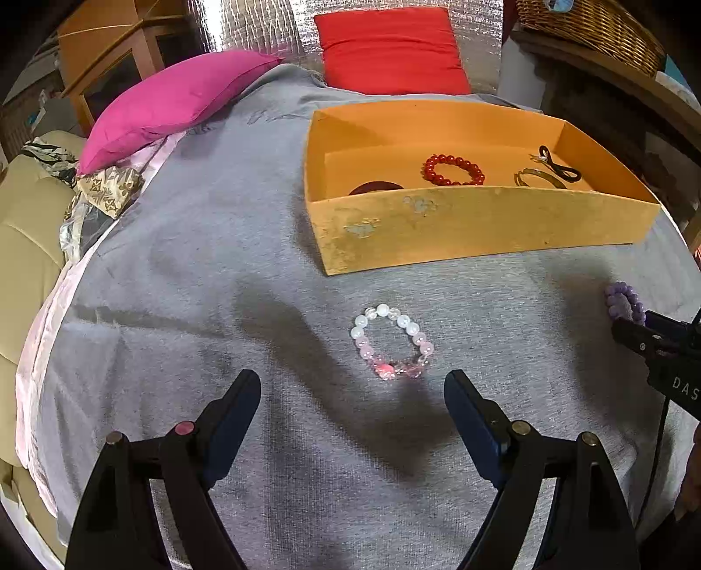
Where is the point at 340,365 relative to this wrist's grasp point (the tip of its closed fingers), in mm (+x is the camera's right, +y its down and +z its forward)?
(-6, 2, 20)

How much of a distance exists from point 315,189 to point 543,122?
0.343 meters

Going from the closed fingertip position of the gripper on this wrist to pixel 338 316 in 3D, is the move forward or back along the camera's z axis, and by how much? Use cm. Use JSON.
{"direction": "forward", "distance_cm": 4.0}

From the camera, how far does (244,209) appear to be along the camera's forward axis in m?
0.248

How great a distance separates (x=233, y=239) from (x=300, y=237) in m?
0.067

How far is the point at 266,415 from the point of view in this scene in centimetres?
13.7

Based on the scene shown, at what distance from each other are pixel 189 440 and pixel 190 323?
0.453 feet

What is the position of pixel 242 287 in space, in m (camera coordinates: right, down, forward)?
(-0.082, -0.010, 0.192)

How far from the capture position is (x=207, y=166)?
336mm

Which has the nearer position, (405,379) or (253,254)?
(405,379)

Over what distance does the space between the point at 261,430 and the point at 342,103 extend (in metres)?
0.507

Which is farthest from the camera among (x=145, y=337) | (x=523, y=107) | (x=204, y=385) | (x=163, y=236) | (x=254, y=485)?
(x=523, y=107)

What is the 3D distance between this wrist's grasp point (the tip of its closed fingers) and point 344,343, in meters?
0.030

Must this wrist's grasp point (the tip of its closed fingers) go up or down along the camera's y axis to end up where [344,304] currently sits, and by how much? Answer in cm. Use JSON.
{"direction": "up", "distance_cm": 3.3}

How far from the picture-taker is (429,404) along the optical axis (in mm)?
132

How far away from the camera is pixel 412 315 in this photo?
16.3 centimetres

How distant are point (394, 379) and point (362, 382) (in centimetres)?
1.8

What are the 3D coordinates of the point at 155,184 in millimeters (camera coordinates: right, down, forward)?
(-339, -203, 344)

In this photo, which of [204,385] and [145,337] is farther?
[145,337]

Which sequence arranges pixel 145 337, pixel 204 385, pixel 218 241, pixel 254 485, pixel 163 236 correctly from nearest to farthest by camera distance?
1. pixel 254 485
2. pixel 204 385
3. pixel 145 337
4. pixel 218 241
5. pixel 163 236

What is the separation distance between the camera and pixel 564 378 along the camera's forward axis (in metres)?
0.122

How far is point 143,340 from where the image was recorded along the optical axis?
173 mm

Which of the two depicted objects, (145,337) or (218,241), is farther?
(218,241)

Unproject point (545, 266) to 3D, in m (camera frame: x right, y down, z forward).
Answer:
(0.151, -0.027, 0.168)

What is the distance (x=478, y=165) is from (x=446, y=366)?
0.777 feet

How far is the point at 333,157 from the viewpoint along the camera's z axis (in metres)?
0.283

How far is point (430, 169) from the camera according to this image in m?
0.226
